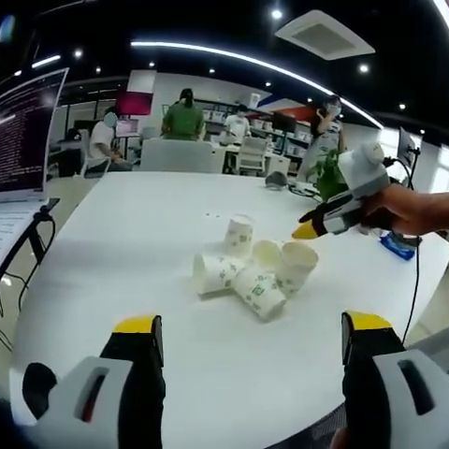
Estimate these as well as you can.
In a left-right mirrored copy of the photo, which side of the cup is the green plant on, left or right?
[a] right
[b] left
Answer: [b] left
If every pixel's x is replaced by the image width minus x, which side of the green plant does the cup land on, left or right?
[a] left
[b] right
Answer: [b] right
